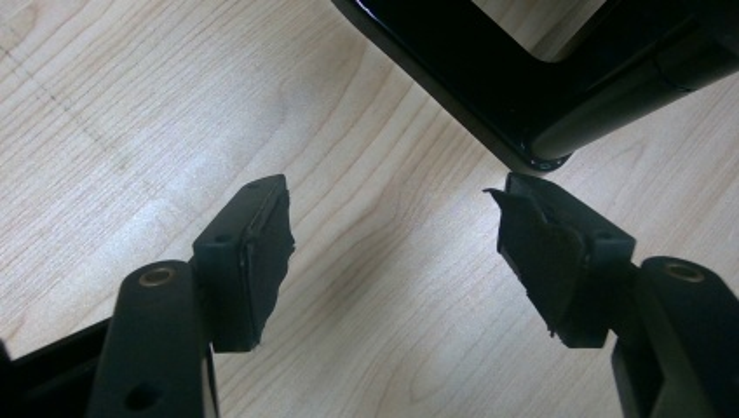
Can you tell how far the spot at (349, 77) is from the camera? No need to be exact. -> 0.17 meters
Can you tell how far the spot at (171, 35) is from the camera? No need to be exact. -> 0.16 meters
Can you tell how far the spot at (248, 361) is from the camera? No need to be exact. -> 0.15 meters
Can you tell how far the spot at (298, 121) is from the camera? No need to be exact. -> 0.16 meters
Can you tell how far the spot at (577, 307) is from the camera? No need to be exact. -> 0.08 meters
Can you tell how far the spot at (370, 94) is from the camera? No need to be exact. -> 0.17 meters
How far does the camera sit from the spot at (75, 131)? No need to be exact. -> 0.15 meters
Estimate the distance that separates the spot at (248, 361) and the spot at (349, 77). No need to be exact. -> 0.12 meters
